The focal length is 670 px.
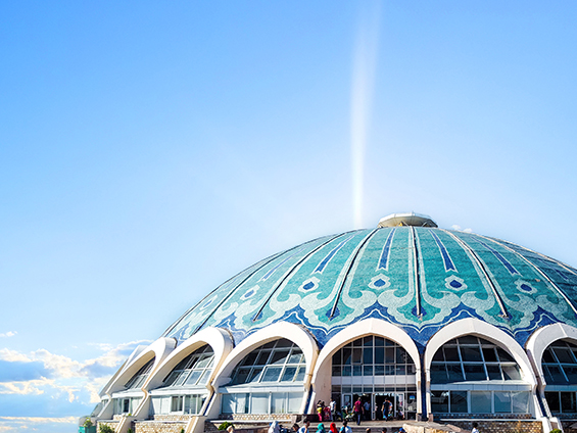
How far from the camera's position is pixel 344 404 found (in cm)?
3212

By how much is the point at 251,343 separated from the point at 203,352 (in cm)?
406

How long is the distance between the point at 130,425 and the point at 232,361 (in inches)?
251

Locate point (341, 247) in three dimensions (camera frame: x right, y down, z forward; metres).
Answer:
(3.26, 1.93, 41.71)

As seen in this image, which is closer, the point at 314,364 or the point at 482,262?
the point at 314,364

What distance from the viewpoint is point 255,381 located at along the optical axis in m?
32.8

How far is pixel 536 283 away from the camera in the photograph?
3777 cm

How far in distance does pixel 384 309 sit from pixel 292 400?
6725 mm

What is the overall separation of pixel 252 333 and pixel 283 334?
1966 mm

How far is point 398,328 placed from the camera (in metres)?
32.8

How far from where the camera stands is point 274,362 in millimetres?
33931

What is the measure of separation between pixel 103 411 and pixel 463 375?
66.4 feet

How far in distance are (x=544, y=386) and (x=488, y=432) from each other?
352 centimetres

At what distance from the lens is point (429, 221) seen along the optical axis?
161 feet

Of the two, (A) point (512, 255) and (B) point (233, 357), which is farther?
(A) point (512, 255)

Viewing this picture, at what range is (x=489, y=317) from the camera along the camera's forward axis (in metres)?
34.0

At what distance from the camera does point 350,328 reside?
33.2 m

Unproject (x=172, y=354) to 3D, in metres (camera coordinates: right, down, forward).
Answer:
(-6.42, 7.65, 36.65)

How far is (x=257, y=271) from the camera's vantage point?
142 ft

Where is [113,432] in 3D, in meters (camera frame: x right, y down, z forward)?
(-8.99, 11.15, 34.04)

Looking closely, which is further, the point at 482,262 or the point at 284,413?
the point at 482,262
